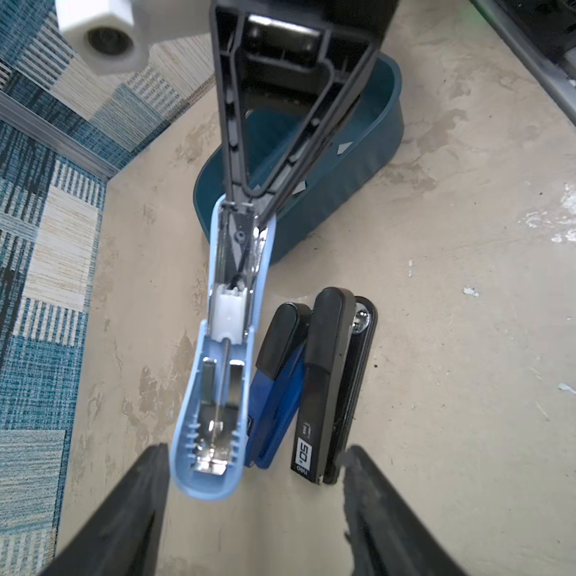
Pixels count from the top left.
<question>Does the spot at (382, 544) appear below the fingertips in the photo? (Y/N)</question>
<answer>Y.</answer>
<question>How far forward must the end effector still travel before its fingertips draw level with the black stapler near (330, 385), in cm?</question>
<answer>Still 12.8 cm.</answer>
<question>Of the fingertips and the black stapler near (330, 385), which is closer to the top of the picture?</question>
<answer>The black stapler near (330, 385) is closer to the top edge than the fingertips.</answer>
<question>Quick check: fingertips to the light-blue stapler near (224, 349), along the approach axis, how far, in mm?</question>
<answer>The light-blue stapler near (224, 349) is 43 mm ahead.</answer>
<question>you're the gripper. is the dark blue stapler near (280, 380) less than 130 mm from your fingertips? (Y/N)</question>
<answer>N.</answer>
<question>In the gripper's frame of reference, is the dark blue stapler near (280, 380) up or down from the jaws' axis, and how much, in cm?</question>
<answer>You'd move 11.6 cm down.</answer>
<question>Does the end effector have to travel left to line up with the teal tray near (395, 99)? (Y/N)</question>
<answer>N.</answer>
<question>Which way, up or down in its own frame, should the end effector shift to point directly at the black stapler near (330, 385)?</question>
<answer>Go down.</answer>
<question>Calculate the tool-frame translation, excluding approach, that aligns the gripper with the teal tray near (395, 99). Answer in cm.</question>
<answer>You'd move 12.8 cm right and 9.2 cm up.</answer>
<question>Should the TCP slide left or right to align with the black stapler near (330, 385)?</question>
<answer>Should be right.</answer>
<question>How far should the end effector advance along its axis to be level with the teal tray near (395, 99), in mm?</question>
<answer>I'd say 254 mm.</answer>
